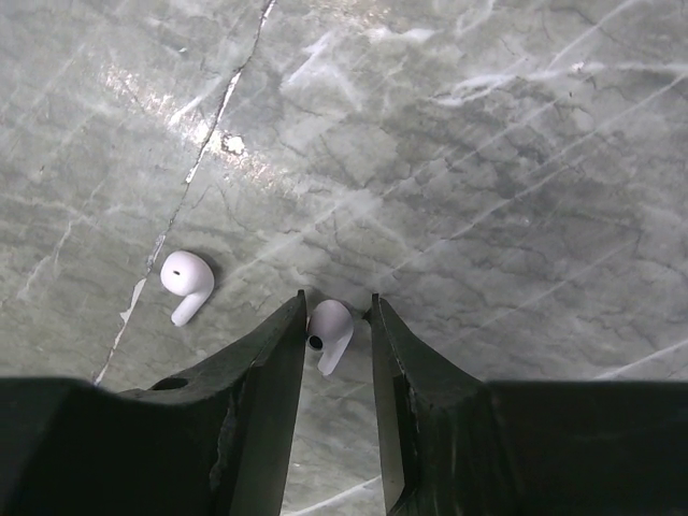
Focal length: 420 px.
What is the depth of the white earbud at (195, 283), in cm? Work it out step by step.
Actual size ≈ 1.5 cm
Edge pixels: (169, 290), (214, 279)
Size in pixels = √((214 - 169)² + (290 - 279)²) = 46 px
Distance = focal length × actual size / size in pixels = 420 × 1.5 / 46 = 13.7 cm
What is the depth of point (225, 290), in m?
0.157
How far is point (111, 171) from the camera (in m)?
0.147
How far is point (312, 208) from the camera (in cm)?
14.2
